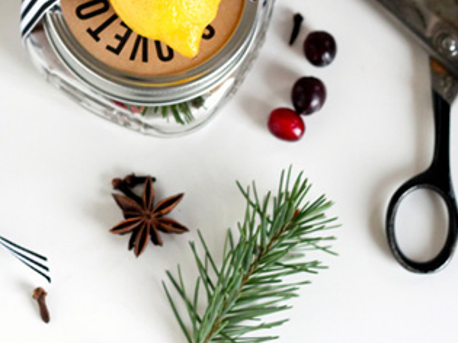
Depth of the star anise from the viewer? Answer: 54 cm
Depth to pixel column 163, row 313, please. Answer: 54 cm
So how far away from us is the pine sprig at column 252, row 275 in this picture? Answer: 52 cm
